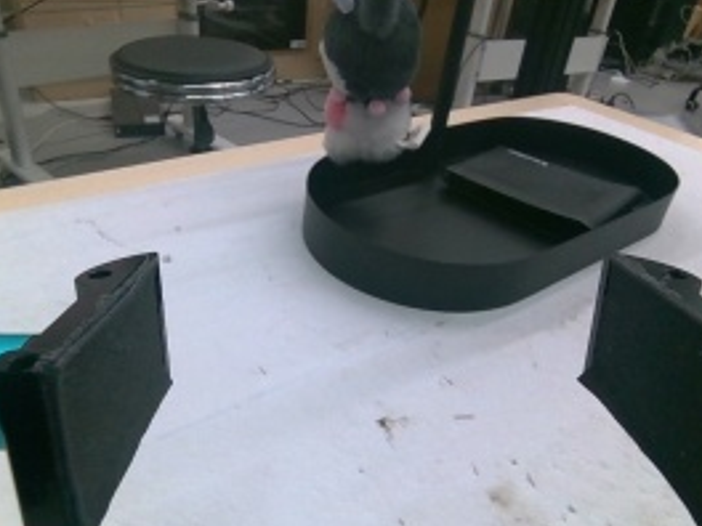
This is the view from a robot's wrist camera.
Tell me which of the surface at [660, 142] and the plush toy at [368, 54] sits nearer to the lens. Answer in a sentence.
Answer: Of the surface at [660, 142] and the plush toy at [368, 54], the lower depth value goes to the plush toy at [368, 54].
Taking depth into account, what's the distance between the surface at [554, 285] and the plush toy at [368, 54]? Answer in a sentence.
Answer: The distance of the surface at [554, 285] from the plush toy at [368, 54] is about 16.8 centimetres.
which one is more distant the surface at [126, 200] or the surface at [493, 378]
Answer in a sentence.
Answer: Of the surface at [126, 200] and the surface at [493, 378], the camera is farther from the surface at [126, 200].
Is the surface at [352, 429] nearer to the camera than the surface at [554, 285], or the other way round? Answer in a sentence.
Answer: Of the surface at [554, 285] and the surface at [352, 429], the lower depth value goes to the surface at [352, 429].
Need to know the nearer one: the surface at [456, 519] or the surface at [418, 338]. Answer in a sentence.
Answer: Of the surface at [456, 519] and the surface at [418, 338], the camera is closer to the surface at [456, 519].
